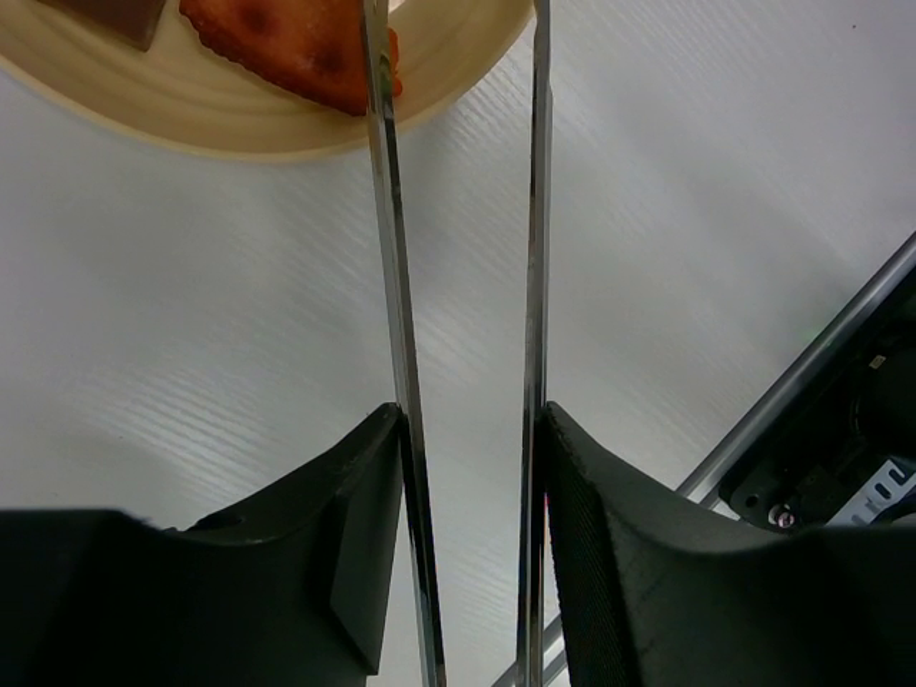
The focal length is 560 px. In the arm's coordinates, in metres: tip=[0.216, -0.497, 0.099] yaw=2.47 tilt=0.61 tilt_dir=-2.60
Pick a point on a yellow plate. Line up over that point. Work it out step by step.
Yellow plate: at (176, 96)
Where the gripper would land: (422, 333)
Gap right in the image ~ -0.077 m
Gap up in the image ~ 0.086 m
Image right, in the arm's axes = (cos(yaw), sin(yaw)) = (cos(2.47), sin(2.47)) = (-0.783, 0.622)
Image up, in the arm's axes = (-sin(yaw), cos(yaw)) = (-0.622, -0.783)
Move = gap right * image right + gap up * image up = -0.077 * (-0.783, 0.622) + 0.086 * (-0.622, -0.783) = (0.007, -0.115) m
New position = tip + move = (0.216, -0.497) + (0.007, -0.115) = (0.223, -0.612) m
Length of the move = sqrt(0.007**2 + (-0.115)**2) = 0.115 m
Lined up to begin with (within 0.02 m)? 0.115 >= 0.02, so no
